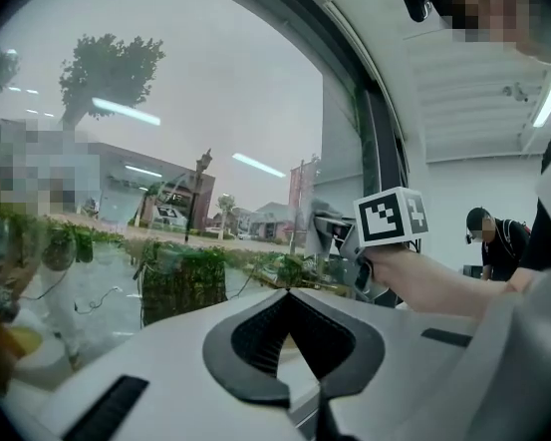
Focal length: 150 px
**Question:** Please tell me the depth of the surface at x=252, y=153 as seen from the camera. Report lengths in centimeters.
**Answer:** around 50.3 centimeters

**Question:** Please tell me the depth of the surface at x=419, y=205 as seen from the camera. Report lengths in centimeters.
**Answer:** around 15.2 centimeters

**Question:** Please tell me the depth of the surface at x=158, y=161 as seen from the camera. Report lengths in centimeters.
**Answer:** around 34.3 centimeters

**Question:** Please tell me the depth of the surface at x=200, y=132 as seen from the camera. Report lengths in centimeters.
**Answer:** around 39.6 centimeters

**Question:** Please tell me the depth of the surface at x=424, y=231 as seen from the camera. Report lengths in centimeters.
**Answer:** around 14.4 centimeters

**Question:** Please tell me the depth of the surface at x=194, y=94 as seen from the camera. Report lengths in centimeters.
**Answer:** around 36.6 centimeters

